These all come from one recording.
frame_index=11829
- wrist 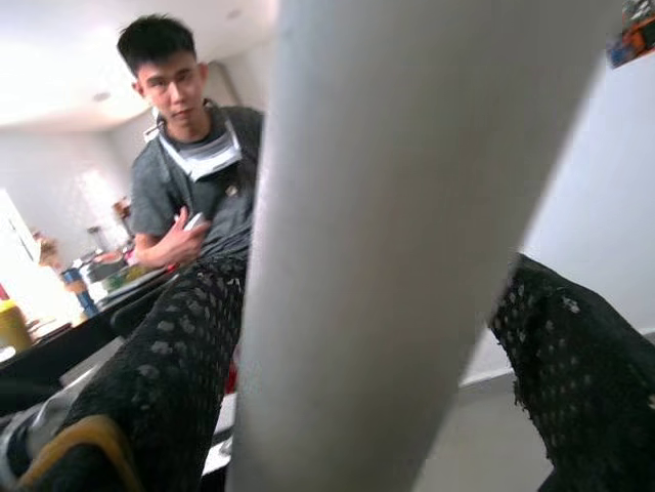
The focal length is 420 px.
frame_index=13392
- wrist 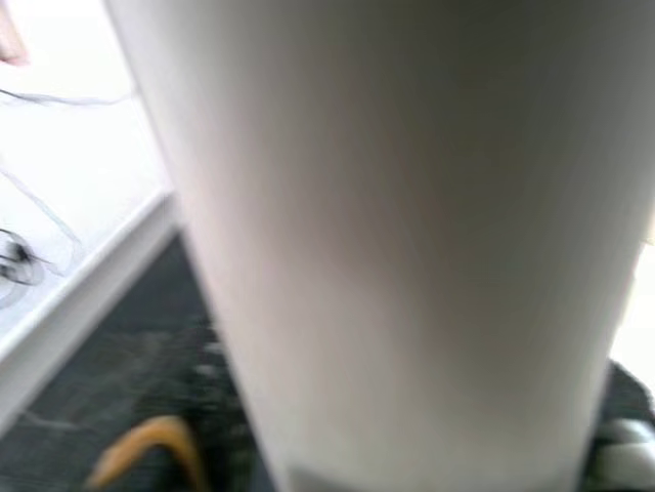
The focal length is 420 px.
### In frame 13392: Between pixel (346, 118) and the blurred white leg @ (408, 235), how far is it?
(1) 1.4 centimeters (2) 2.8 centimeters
1

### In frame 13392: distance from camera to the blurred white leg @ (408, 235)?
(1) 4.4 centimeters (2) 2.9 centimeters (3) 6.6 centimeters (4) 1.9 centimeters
1

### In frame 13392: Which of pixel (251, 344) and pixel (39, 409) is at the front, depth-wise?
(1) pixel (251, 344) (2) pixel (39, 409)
1

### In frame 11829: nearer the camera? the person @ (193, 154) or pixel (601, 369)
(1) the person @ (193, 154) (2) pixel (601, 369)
2

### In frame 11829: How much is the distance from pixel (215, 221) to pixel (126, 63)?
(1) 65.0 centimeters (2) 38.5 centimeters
2

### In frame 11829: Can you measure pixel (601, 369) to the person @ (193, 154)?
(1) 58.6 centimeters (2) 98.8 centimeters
2

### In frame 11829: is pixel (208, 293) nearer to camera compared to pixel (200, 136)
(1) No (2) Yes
2

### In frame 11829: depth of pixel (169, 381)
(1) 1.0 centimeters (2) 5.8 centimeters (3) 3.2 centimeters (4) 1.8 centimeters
2

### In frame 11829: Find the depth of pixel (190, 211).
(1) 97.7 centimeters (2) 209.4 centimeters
1

